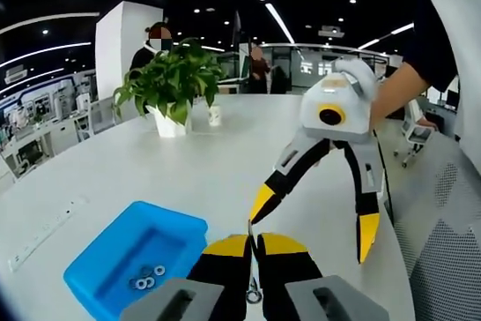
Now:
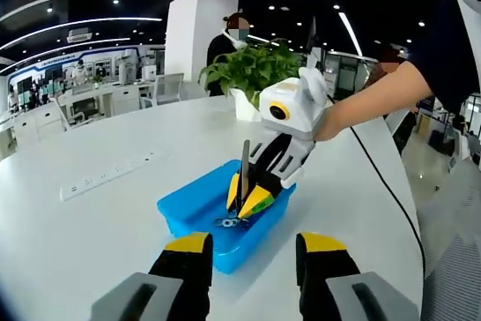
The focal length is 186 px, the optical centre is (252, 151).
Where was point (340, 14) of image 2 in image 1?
[267, 5]
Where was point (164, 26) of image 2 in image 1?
[93, 50]
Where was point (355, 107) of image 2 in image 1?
moved
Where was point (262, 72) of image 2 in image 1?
[171, 81]
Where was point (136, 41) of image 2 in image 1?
[70, 70]
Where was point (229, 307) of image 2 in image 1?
out of view
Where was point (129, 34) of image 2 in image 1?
[63, 64]
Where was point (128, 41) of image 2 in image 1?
[62, 72]
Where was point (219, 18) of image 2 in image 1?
[142, 30]
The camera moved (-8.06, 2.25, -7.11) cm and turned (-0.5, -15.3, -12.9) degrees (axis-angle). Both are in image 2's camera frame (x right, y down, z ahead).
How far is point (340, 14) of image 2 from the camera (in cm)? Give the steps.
Match in image 1: (267, 5)
Lens distortion: too large to triangulate
Depth by eye ≈ 291.2 cm
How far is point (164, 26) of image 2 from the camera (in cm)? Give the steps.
Match in image 1: (93, 50)
Lens distortion: too large to triangulate
Depth by eye ≈ 400.5 cm
